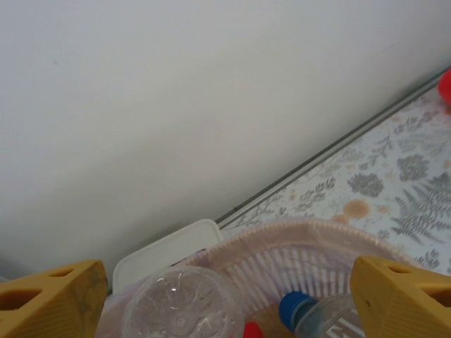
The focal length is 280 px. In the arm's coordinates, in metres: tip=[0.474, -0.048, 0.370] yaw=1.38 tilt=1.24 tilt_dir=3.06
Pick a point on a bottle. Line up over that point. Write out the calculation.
Bottle: at (307, 324)
Where the gripper would land: below the image
Offset right in the image ≈ 0.015 m
Offset up in the image ≈ 0.018 m
Image right, in the arm's axes = (cos(yaw), sin(yaw)) = (cos(1.38), sin(1.38)) = (0.190, 0.982)
Image up, in the arm's axes = (-sin(yaw), cos(yaw)) = (-0.982, 0.190)
Move = offset right · image right + offset up · image up = 0.015 · (0.190, 0.982) + 0.018 · (-0.982, 0.190) = (-0.015, 0.018) m
Target = tip + move = (0.474, -0.048) + (-0.015, 0.018) = (0.459, -0.030) m
Distance to move = √((-0.015)² + 0.018²) = 0.023 m
Lined up before moving (within 0.02 m)? 0.023 ≥ 0.02, so no
